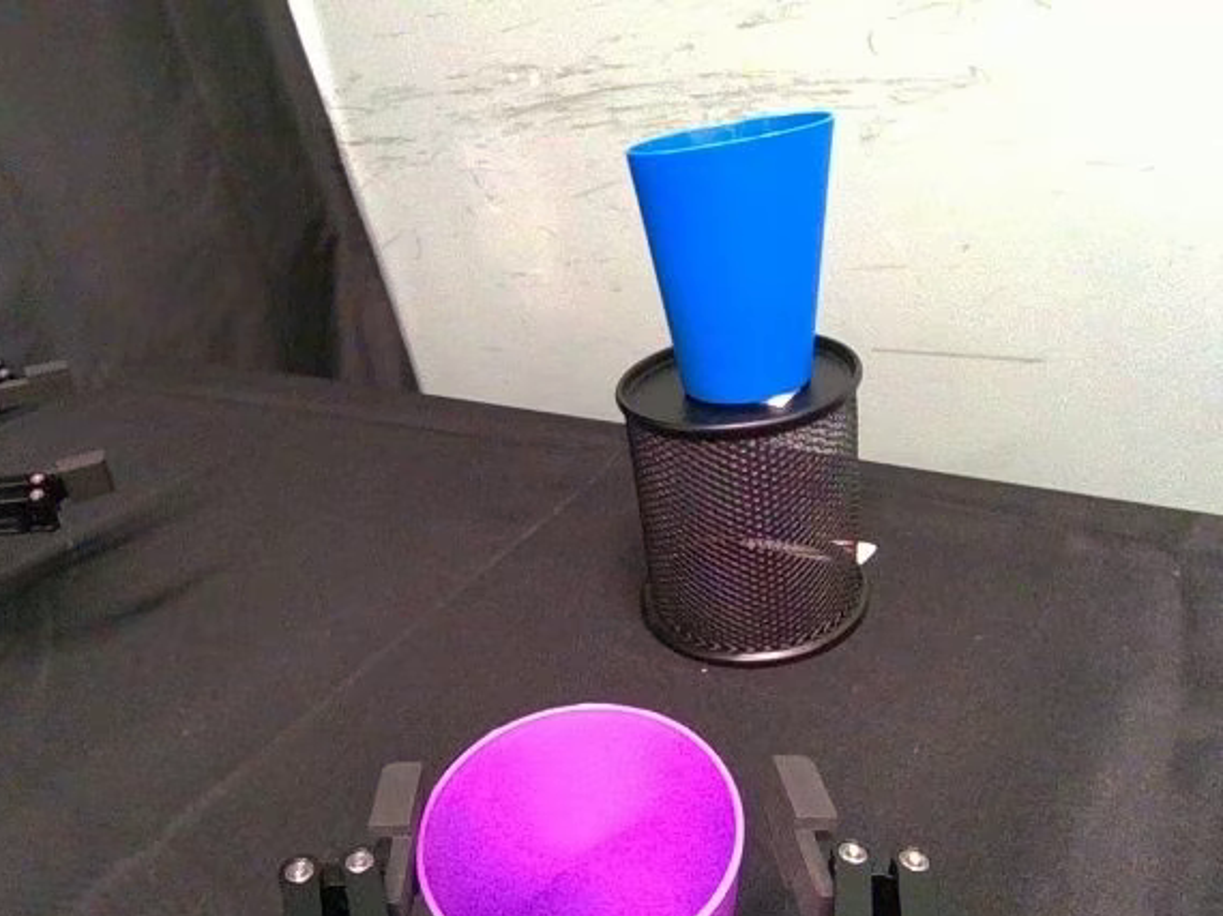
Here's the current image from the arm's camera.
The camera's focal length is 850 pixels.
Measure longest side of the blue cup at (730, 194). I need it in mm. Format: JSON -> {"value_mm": 93}
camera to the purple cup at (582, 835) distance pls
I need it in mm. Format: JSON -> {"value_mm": 201}
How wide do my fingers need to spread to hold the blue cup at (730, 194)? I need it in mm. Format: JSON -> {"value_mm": 50}
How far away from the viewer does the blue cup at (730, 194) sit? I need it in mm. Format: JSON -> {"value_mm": 240}
